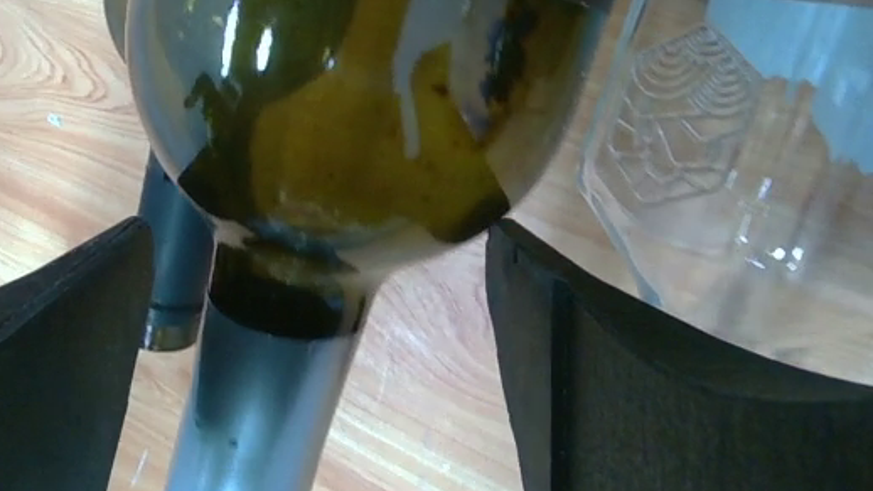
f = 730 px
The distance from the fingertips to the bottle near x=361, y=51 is 6.8 cm.
